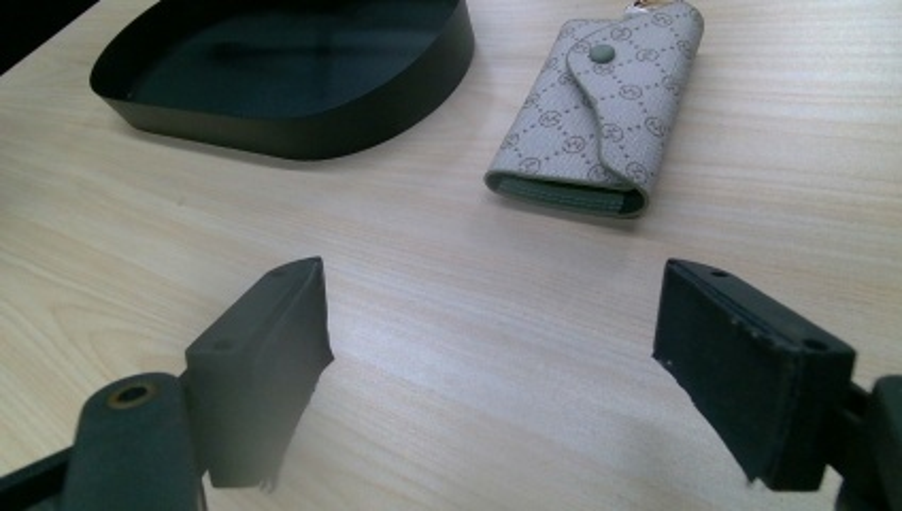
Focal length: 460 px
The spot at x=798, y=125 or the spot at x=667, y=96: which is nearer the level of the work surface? It's the spot at x=798, y=125.
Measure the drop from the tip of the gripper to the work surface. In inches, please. The tips are 2.2 inches up.
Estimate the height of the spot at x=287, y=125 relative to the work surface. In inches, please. It's 1.0 inches up.
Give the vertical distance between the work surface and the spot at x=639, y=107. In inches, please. It's 1.0 inches up.
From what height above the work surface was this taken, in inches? It's 5.9 inches up.
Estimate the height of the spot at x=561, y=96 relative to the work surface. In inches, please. It's 0.9 inches up.
